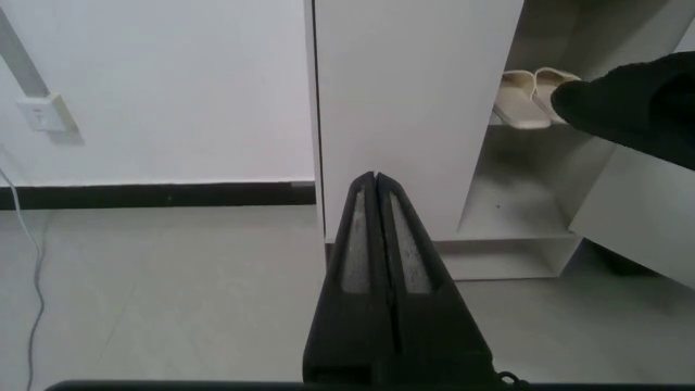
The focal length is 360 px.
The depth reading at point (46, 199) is 81.4cm.
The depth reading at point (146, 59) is 63.0cm.
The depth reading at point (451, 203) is 54.6cm.
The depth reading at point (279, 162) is 78.0cm.
